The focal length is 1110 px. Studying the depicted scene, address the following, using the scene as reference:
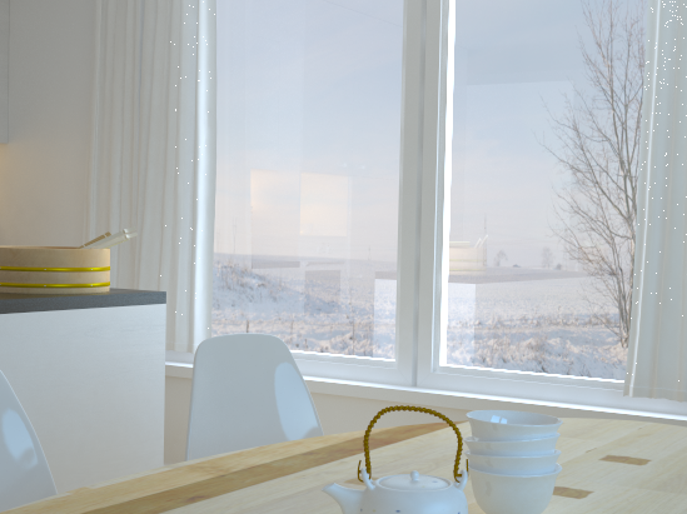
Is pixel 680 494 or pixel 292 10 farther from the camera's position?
pixel 292 10

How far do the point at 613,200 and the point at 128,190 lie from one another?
7.40 ft

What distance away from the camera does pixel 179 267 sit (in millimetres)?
4890

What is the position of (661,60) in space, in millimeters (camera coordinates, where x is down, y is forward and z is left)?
(-673, 3726, -1087)

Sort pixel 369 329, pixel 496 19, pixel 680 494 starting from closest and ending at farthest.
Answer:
pixel 680 494 < pixel 496 19 < pixel 369 329

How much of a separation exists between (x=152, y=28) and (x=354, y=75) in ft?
3.31

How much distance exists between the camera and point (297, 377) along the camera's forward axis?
2.87 metres

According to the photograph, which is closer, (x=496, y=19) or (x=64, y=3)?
(x=496, y=19)

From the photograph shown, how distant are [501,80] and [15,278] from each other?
76.0 inches

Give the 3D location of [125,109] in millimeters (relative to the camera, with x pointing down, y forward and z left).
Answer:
(-665, 5103, 975)

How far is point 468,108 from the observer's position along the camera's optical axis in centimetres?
432

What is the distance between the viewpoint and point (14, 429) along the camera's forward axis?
2275mm

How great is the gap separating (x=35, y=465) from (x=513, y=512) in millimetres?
1080

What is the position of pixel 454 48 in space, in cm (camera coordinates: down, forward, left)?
(-82, 436, -44)

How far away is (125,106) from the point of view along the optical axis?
201 inches

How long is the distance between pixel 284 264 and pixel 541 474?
3.25 m

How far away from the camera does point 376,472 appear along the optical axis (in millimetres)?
2027

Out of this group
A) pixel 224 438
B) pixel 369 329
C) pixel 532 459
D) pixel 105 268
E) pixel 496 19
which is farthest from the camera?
pixel 369 329

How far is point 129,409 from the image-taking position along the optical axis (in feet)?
11.7

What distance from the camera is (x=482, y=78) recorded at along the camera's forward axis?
4.29 metres

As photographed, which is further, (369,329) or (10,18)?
(10,18)

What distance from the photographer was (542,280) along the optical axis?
4.15m

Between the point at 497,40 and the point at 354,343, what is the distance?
1368 mm
